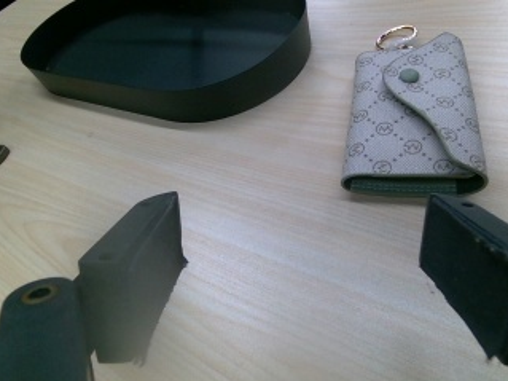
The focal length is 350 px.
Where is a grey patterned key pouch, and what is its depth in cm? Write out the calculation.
Location: (414, 152)
Edge pixels: (353, 118), (475, 113)
Size in pixels = √((475 - 353)² + (118 - 113)²) = 122 px
Real size ≈ 6.0 cm
Depth = focal length · real size / size in pixels = 350 · 6.0 / 122 = 17.2 cm
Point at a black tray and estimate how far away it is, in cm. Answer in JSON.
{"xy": [185, 61], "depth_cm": 30.2}
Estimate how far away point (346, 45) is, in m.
0.265
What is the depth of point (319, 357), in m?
0.143
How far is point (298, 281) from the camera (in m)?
0.164
